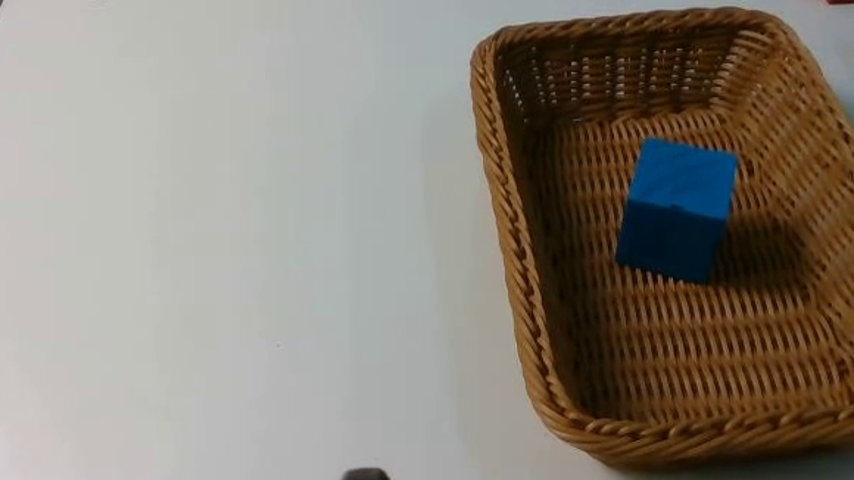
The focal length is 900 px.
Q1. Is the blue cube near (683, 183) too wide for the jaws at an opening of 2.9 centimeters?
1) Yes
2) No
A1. 1

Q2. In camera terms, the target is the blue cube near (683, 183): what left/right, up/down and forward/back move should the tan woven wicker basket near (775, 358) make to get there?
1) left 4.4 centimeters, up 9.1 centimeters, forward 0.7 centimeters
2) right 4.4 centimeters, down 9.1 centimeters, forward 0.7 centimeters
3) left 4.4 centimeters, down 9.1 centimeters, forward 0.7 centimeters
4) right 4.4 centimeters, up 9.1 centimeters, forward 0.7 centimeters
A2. 1

